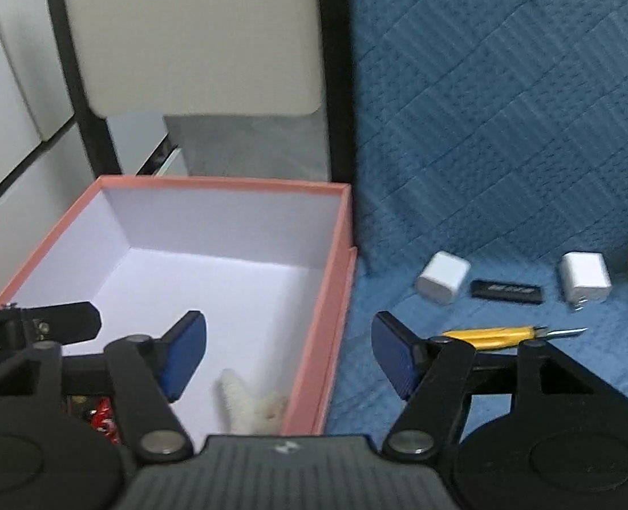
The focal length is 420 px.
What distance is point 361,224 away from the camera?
1.448ft

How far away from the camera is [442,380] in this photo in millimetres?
79

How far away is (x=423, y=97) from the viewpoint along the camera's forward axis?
1.163ft

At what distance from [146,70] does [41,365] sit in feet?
1.34

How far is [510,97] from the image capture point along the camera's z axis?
0.34 m

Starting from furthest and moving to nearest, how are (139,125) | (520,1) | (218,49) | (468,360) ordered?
(139,125), (218,49), (520,1), (468,360)

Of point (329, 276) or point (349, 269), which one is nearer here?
point (329, 276)

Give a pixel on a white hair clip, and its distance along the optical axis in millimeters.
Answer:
(250, 405), 328 millimeters

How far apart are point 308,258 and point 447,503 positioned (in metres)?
0.43

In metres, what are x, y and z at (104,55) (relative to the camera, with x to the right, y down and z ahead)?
(-0.232, -0.219, 0.395)

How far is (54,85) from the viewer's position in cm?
54.2

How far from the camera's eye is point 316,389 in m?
0.32

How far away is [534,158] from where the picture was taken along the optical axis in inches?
14.62

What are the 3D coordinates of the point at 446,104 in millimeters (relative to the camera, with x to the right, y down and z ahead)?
(121, -133, 356)

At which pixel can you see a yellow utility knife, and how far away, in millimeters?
(505, 335), 379 millimeters

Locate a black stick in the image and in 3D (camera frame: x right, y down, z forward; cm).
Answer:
(507, 291), at (20.9, 4.2, 42.6)

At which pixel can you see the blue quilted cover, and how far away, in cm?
(509, 94), 33.8 cm

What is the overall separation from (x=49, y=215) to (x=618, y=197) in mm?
779

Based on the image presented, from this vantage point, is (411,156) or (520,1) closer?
(520,1)

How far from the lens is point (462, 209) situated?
42.4cm

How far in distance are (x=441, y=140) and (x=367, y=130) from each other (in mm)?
72
